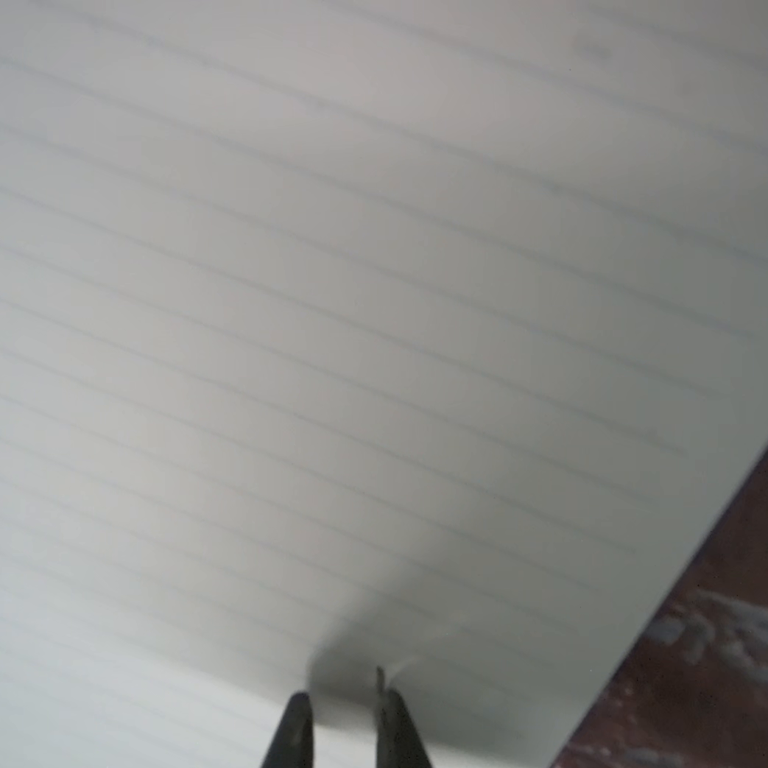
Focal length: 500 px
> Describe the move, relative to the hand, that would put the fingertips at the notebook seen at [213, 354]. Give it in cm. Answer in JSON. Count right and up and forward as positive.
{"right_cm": -2.2, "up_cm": 6.3, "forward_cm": 1.5}
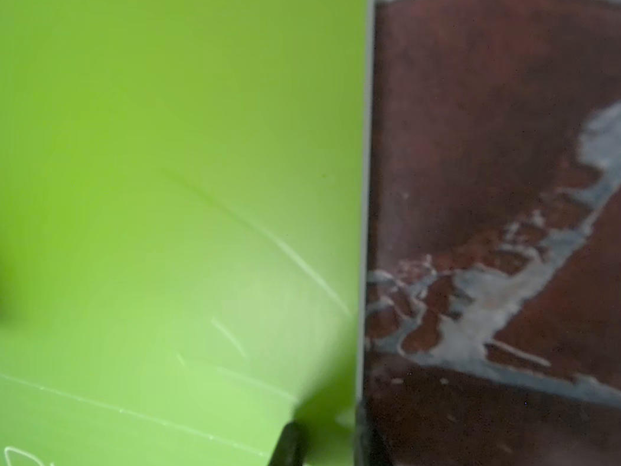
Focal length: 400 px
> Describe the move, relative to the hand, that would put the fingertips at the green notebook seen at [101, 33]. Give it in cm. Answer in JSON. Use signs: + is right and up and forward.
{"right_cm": -4.8, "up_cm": 8.2, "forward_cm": 2.8}
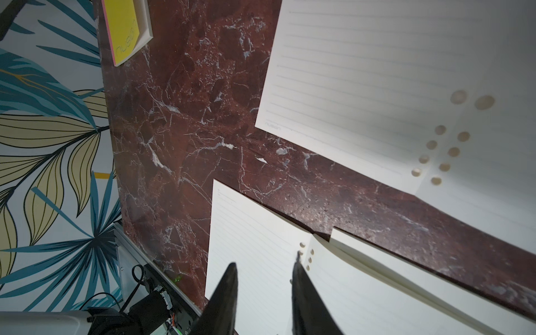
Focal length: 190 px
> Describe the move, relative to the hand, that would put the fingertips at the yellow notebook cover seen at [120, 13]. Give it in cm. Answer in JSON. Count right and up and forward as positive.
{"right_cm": -24.9, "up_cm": 16.1, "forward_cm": 33.1}
